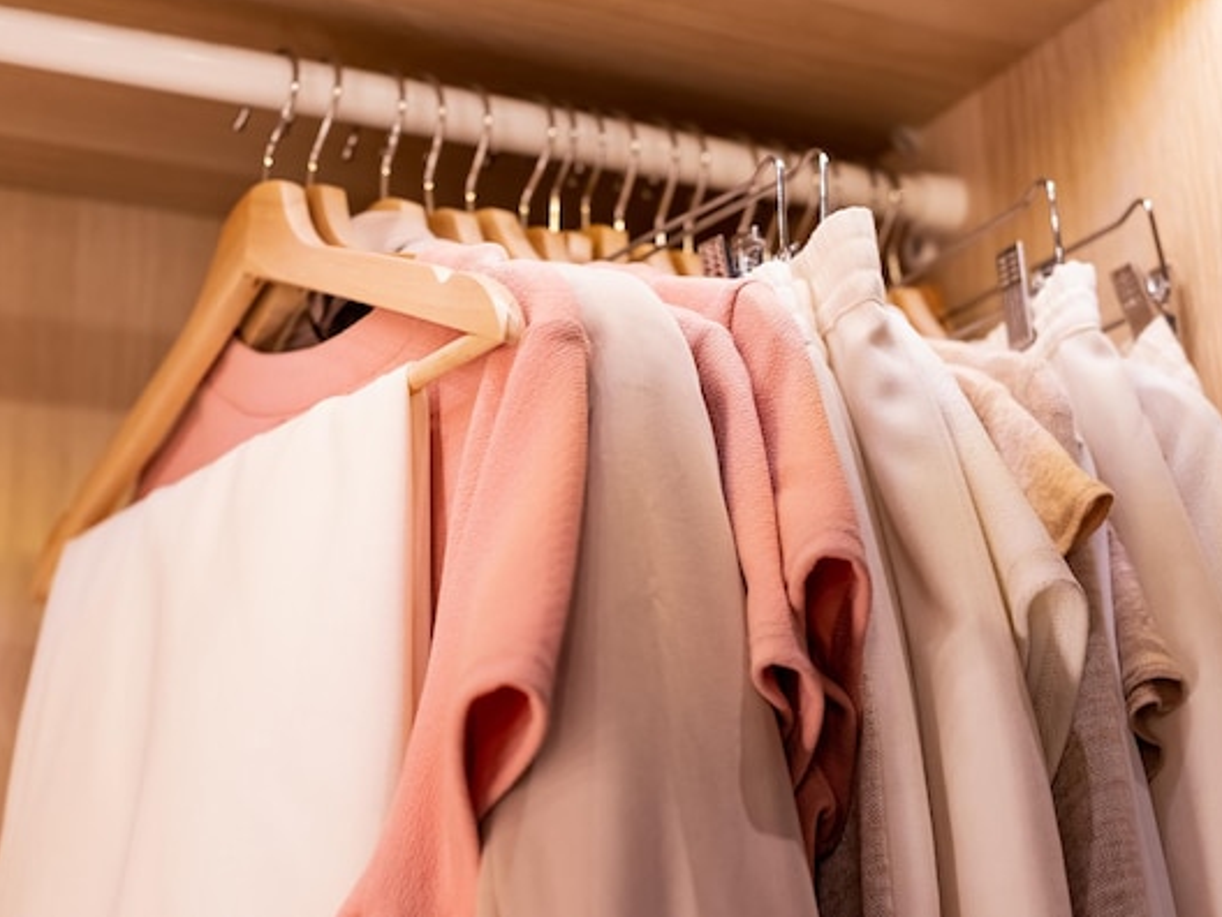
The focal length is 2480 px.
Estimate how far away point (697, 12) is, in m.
2.255
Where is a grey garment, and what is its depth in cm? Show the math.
Pixel: (1125, 591)
Edge pixels: (1005, 350), (1158, 763)
Span in pixels = √((1158 − 1005)² + (763 − 350)²) = 440 px
True span ≈ 33.1 cm
Distance = focal length × true span ÷ span in pixels = 2480 × 33.1 ÷ 440 = 186.6 cm
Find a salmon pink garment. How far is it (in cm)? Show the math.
Pixel: (804, 552)
Edge pixels: (757, 283), (832, 848)
Span in pixels = √((832 − 757)² + (848 − 283)²) = 570 px
True span ≈ 39.6 cm
Distance = focal length × true span ÷ span in pixels = 2480 × 39.6 ÷ 570 = 172.3 cm
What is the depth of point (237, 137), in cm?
239.8
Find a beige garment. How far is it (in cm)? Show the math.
Pixel: (1017, 561)
Edge pixels: (896, 311), (1058, 760)
Span in pixels = √((1058 − 896)² + (760 − 311)²) = 477 px
True span ≈ 34.5 cm
Distance = focal length × true span ÷ span in pixels = 2480 × 34.5 ÷ 477 = 179.4 cm
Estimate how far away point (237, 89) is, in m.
2.147
